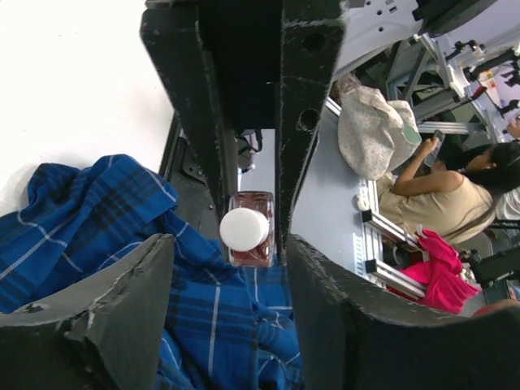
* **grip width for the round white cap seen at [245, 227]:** 2.2 cm.
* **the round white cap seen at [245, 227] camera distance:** 15.3 cm.
